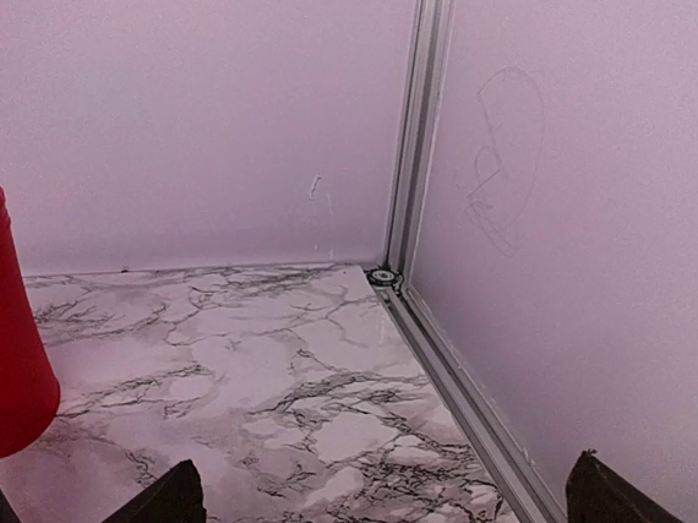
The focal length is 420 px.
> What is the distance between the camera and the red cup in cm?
20.3 centimetres.
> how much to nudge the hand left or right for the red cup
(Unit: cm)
23.1 centimetres to the left.
